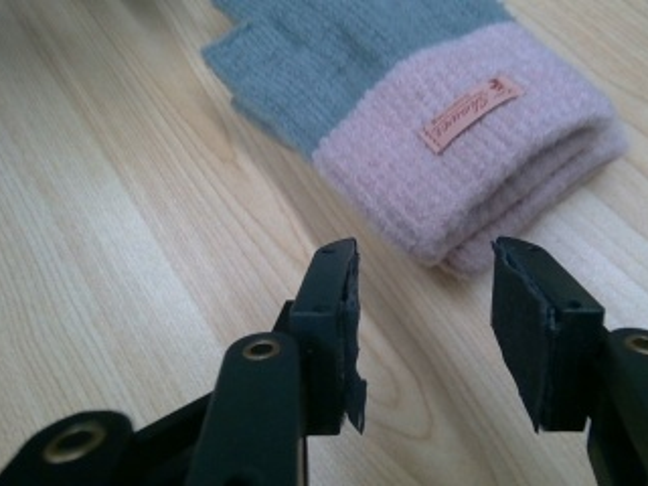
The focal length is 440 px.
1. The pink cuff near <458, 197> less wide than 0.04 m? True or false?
false
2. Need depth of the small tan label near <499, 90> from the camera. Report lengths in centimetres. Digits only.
13.1
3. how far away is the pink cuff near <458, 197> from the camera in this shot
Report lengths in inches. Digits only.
4.9
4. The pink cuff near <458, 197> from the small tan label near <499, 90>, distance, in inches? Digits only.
1.4
